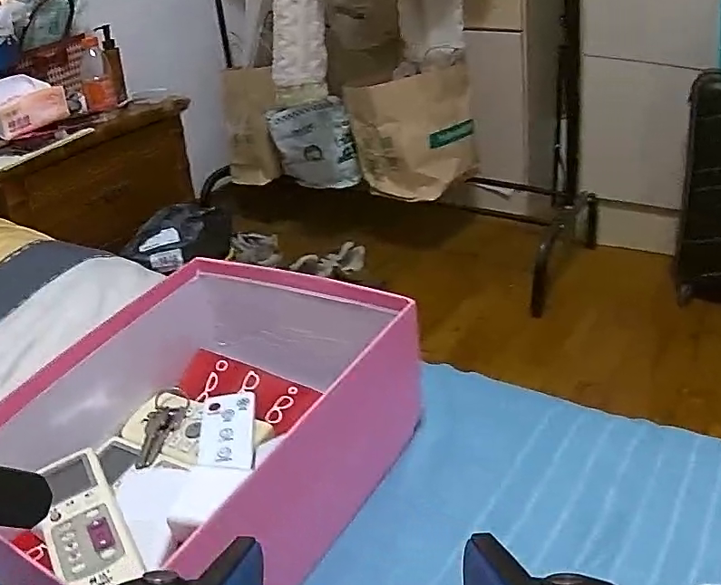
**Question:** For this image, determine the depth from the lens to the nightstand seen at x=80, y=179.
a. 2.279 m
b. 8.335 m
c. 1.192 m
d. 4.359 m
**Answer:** c

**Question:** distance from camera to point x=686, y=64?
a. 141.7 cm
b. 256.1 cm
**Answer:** a

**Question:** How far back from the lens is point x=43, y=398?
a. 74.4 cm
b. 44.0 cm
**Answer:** b

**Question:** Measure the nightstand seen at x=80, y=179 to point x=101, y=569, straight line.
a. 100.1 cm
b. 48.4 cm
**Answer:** a

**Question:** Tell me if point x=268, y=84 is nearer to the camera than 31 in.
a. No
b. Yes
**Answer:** a

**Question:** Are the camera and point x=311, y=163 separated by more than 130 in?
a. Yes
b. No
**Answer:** b

